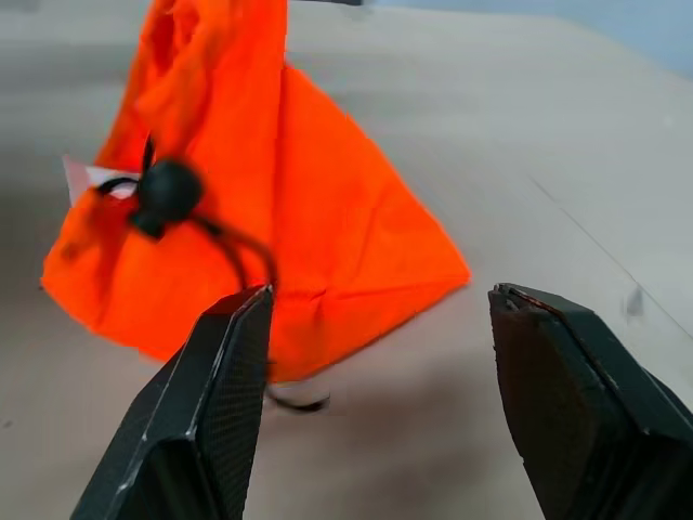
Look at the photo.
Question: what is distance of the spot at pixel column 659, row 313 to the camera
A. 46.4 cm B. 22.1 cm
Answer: B

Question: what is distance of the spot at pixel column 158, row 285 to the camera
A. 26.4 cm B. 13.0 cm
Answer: B

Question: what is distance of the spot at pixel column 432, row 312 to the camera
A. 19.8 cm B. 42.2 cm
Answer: A

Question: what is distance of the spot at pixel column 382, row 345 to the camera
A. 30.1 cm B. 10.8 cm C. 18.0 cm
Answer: C

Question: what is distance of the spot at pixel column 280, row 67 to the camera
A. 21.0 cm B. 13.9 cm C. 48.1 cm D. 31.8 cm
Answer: B

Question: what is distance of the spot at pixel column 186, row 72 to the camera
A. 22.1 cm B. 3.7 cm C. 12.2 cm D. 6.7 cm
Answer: C

